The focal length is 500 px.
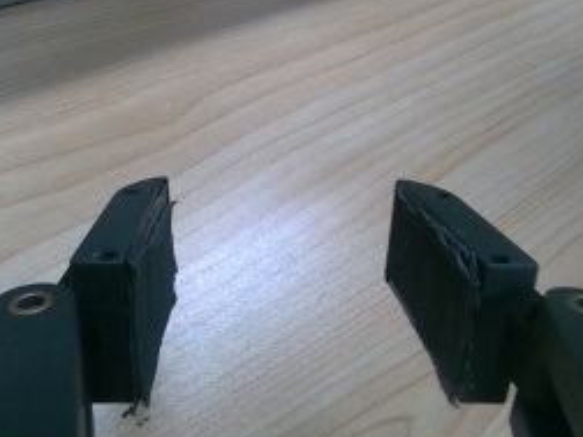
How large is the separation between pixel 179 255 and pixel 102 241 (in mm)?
70

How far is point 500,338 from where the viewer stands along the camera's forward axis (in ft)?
0.264

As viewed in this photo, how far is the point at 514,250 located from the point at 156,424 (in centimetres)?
9.4

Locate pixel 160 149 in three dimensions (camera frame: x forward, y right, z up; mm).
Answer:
(169, -45, 24)

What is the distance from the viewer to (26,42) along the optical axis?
17.7 centimetres

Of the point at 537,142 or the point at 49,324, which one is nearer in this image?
the point at 49,324

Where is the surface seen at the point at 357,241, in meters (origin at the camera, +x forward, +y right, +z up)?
(0.171, 0.022, -0.008)

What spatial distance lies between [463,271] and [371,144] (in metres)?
0.121

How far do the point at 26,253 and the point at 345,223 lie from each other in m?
0.101

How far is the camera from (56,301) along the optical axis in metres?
0.072

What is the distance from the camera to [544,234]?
19.7 centimetres

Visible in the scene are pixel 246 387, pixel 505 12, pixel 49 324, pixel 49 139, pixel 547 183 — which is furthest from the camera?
pixel 505 12

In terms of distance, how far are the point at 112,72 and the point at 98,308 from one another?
0.422ft

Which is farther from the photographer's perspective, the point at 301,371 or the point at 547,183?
the point at 547,183

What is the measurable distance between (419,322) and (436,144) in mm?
123

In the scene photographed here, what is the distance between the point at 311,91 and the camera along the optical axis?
0.204 m

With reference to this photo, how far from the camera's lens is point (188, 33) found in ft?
0.664

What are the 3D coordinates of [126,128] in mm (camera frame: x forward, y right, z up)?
(169, -57, 31)

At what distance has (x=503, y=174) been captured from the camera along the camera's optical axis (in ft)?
0.684

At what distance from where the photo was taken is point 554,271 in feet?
0.618

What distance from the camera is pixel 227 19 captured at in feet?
0.699

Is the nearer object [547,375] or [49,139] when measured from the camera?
[547,375]

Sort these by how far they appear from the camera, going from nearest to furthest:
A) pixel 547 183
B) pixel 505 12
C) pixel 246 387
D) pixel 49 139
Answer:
pixel 246 387 < pixel 49 139 < pixel 547 183 < pixel 505 12
